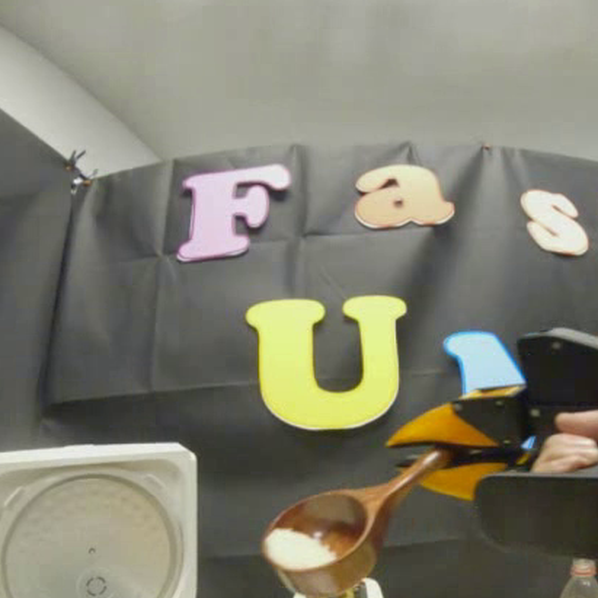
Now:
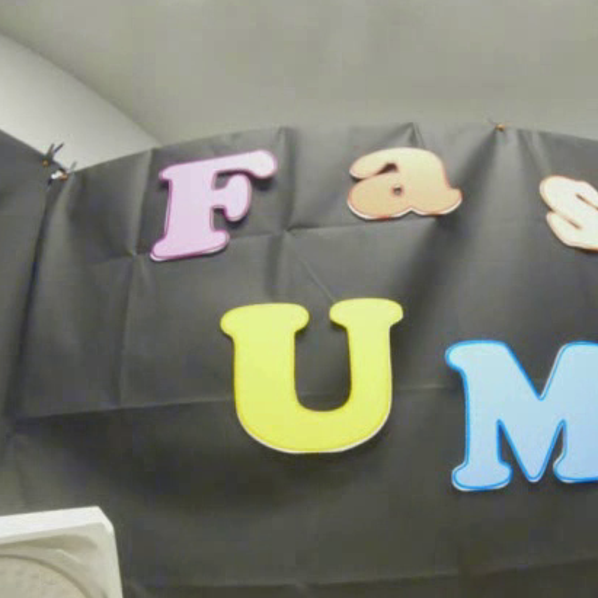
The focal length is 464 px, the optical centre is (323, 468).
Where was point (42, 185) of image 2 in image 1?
[67, 189]
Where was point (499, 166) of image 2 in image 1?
[486, 181]
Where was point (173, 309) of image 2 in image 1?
[200, 303]
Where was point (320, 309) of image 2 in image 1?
[335, 304]
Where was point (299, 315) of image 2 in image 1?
[316, 309]
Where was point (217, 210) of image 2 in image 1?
[238, 217]
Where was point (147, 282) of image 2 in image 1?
[174, 280]
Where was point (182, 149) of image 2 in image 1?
[201, 161]
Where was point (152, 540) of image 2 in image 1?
hidden
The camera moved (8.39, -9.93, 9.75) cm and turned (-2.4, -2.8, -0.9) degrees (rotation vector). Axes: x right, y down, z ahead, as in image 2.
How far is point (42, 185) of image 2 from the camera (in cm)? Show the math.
Match in image 1: (67, 189)
Lens distortion: too large to triangulate
Estimated depth ≈ 86.5 cm
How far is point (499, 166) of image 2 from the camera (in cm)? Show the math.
Match in image 1: (486, 181)
Lens distortion: too large to triangulate
Estimated depth ≈ 80.6 cm
